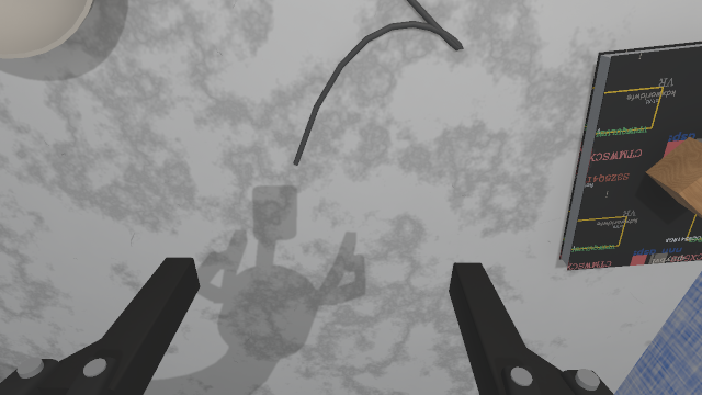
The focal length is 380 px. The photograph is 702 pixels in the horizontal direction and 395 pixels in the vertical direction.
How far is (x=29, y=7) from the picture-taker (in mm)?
281

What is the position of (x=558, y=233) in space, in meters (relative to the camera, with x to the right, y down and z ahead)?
(0.209, 0.036, 0.385)

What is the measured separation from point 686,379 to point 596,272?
0.31 metres

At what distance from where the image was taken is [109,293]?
16.99 inches

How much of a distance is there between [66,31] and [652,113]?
441mm

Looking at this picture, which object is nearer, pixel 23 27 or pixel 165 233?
pixel 23 27

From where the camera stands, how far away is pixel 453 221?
380 millimetres

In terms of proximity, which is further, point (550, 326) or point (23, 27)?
point (550, 326)

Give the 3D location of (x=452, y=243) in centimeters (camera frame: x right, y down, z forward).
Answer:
(10.4, 4.7, 39.3)

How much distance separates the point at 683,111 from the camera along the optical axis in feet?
1.00

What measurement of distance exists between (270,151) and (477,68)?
0.19 metres

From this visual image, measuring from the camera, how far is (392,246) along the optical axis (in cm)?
39.5

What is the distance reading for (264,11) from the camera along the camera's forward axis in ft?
0.95

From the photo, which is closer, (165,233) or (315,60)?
(315,60)

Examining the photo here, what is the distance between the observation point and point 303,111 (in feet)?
1.07

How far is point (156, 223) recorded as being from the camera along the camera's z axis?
0.39 m

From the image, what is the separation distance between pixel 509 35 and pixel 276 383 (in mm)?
479
